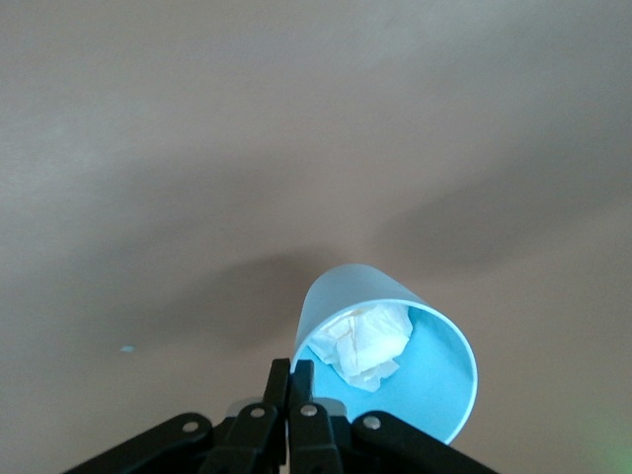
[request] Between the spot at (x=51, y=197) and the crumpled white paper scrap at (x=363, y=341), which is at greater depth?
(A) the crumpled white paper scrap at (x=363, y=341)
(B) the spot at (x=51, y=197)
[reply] B
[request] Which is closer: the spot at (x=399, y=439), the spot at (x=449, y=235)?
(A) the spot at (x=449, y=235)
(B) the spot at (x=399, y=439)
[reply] B
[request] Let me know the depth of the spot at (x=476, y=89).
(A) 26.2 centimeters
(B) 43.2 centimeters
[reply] A
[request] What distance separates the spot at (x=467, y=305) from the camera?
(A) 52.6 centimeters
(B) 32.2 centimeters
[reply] B
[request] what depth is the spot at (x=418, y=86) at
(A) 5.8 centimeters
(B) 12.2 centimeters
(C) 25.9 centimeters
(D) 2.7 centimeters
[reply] C
